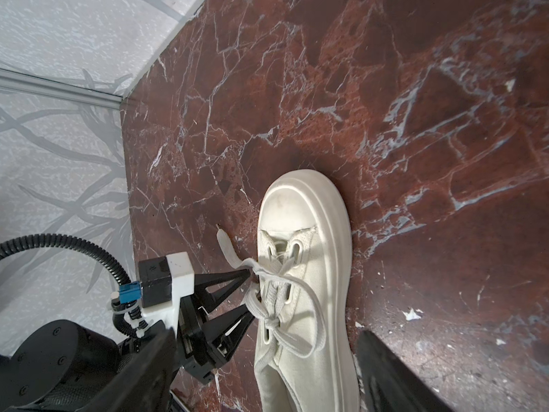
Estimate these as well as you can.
Measured from the camera, the spot at (201, 349) is 24.3 cm away.
The spot at (344, 206) appears at a camera distance of 22.4 cm.
The camera sees the spot at (237, 253) at a depth of 34.4 cm.
